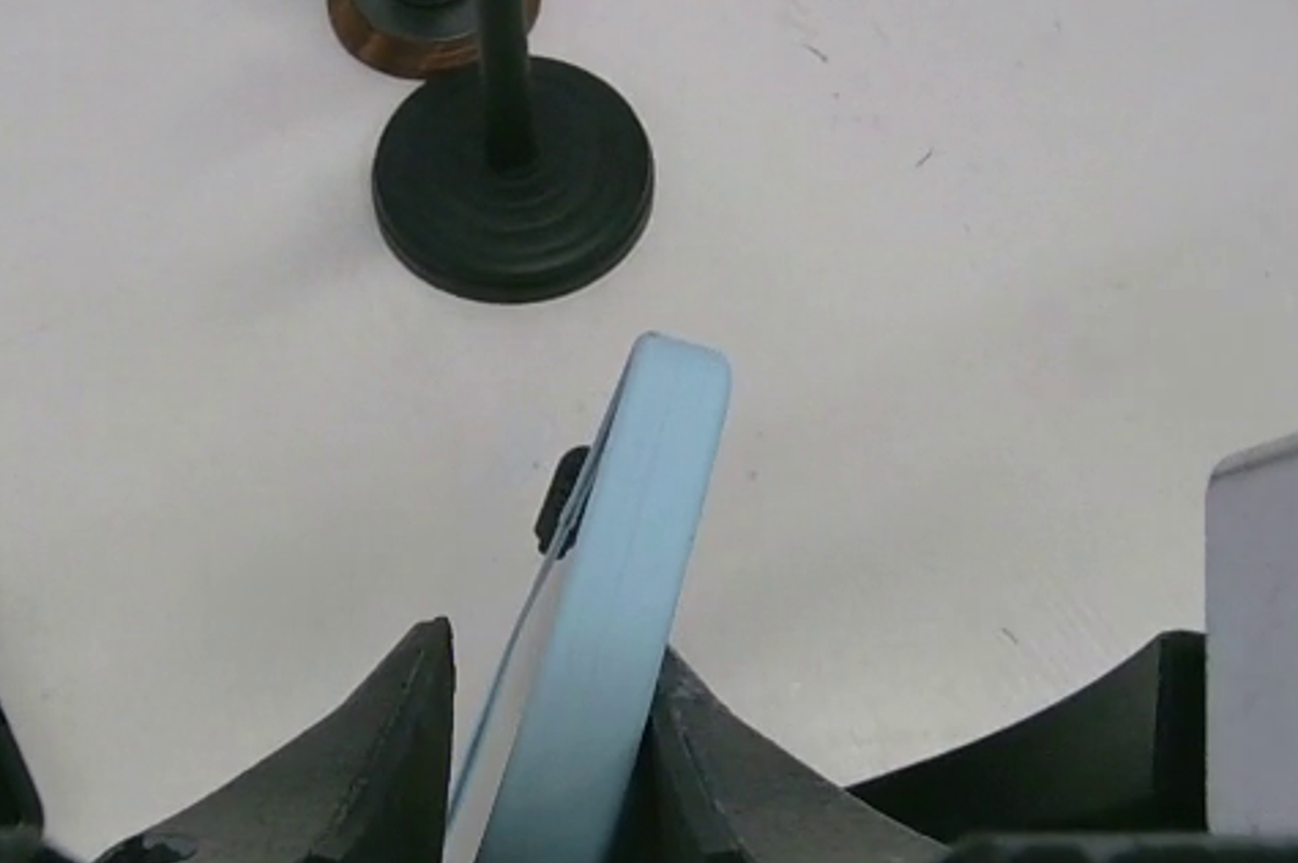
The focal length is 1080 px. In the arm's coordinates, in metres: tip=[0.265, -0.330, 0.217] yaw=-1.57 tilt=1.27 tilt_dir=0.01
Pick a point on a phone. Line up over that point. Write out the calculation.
Phone: pixel (627, 509)
Where the gripper would land: (565, 823)
Error right in the image ≈ 0.011 m
Error up in the image ≈ 0.007 m
Image right, in the arm's axes = (cos(yaw), sin(yaw)) = (cos(-1.57), sin(-1.57)) = (0.001, -1.000)
Image up, in the arm's axes = (-sin(yaw), cos(yaw)) = (1.000, 0.001)
Move = error right · image right + error up · image up = 0.011 · (0.001, -1.000) + 0.007 · (1.000, 0.001) = (0.007, -0.011) m
New position = tip + move = (0.265, -0.330) + (0.007, -0.011) = (0.272, -0.341) m
Length of the move = √(0.007² + (-0.011)²) = 0.013 m
Lined up before moving (within 0.02 m)? 0.013 < 0.02, so yes
